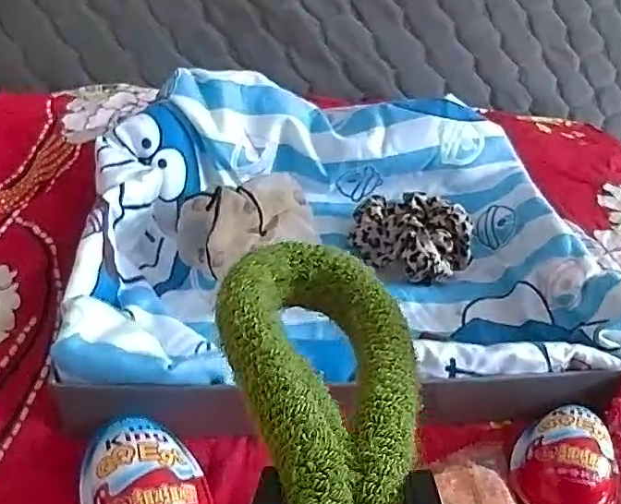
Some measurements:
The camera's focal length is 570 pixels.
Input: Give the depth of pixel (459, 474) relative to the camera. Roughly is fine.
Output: Approx. 23 centimeters.
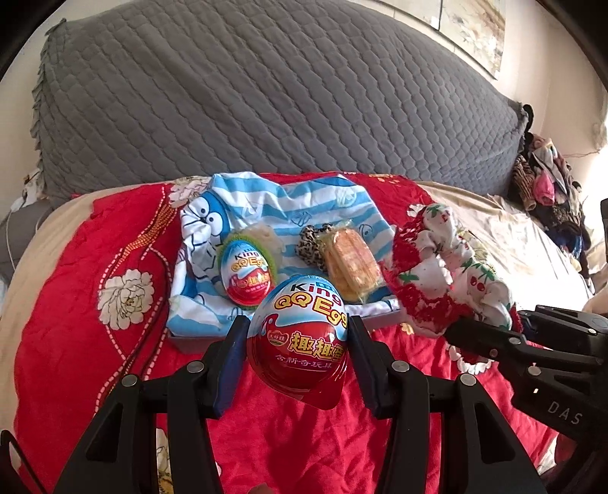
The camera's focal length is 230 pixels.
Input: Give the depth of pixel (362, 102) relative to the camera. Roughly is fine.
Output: Approx. 53 centimeters.
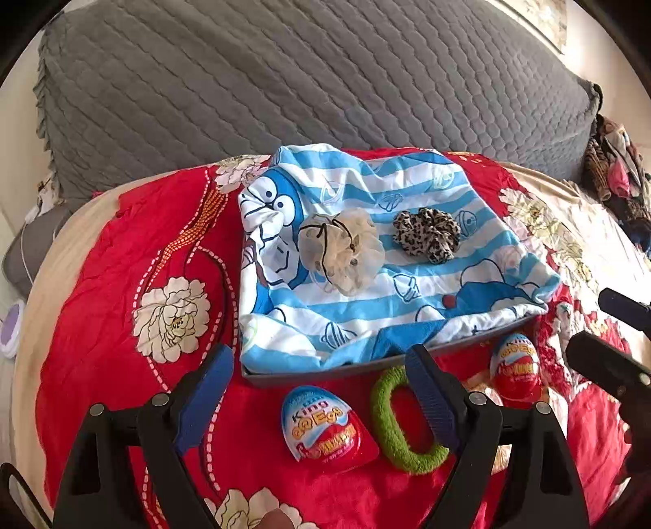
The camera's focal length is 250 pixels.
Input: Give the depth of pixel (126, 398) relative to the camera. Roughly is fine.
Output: Approx. 15 centimeters.
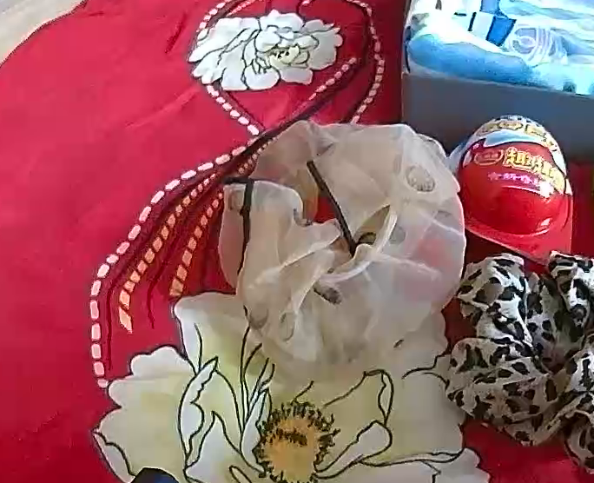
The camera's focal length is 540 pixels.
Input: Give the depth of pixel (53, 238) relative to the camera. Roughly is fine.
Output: Approx. 21 centimeters.
